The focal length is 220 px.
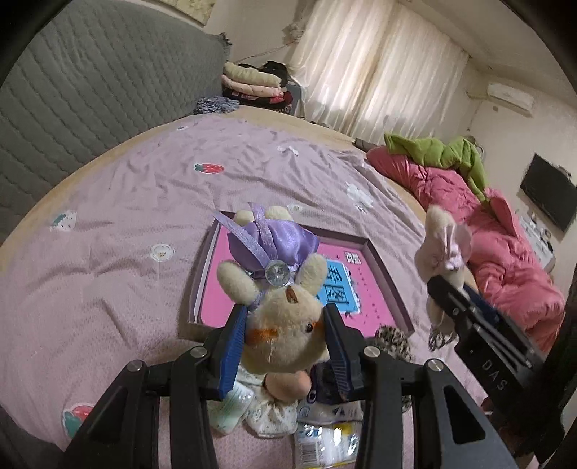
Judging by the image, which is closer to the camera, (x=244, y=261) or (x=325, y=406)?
(x=244, y=261)

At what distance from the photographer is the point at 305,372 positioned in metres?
0.193

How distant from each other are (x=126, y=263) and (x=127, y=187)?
209mm

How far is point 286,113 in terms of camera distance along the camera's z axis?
1674mm

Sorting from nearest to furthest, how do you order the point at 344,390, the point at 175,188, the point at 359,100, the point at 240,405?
1. the point at 344,390
2. the point at 240,405
3. the point at 175,188
4. the point at 359,100

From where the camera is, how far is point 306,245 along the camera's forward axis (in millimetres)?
135

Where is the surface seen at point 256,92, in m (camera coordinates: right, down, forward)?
(-0.237, -1.275, 1.429)

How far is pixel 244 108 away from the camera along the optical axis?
52.44 inches

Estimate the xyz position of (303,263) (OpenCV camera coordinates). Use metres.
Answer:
(0.010, 0.007, 0.129)

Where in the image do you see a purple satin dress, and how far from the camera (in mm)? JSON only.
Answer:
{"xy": [273, 255], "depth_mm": 123}

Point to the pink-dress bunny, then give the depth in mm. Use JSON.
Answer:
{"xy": [442, 249], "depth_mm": 142}

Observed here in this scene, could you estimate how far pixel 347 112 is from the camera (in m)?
2.306

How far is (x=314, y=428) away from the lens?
0.573 ft

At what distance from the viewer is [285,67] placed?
1945mm

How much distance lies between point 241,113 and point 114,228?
123.1 centimetres

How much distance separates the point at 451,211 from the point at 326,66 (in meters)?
2.342

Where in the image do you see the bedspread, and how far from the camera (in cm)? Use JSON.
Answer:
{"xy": [144, 188], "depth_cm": 37.5}

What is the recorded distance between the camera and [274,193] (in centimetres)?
50.0

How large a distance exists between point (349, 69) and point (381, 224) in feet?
8.386

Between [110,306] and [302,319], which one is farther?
[110,306]
